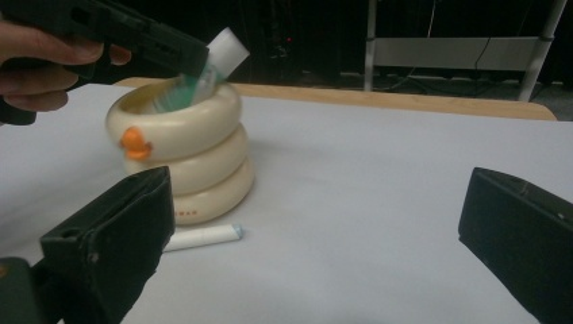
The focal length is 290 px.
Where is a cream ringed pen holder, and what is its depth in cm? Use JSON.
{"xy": [192, 139], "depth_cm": 20.0}
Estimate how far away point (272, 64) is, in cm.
177.7
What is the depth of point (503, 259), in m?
0.072
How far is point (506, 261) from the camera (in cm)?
7.1
